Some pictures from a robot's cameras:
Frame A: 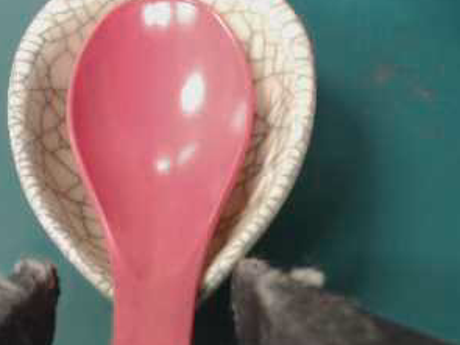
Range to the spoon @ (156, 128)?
approx. 0.207 m
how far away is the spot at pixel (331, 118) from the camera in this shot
approx. 0.237 m
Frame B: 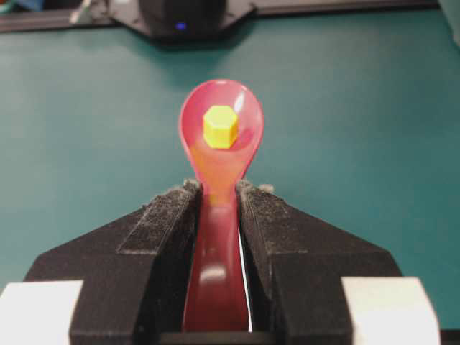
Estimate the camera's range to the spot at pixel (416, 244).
approx. 0.417 m
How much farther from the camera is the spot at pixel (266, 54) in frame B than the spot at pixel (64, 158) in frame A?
0.387 m
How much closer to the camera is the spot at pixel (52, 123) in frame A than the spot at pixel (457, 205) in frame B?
0.230 m
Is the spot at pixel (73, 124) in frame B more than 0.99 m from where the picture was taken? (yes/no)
no
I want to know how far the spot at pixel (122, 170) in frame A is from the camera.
approx. 0.200 m
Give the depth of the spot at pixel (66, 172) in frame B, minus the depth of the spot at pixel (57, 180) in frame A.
0.269 m
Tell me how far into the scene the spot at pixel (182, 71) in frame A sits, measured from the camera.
approx. 0.214 m
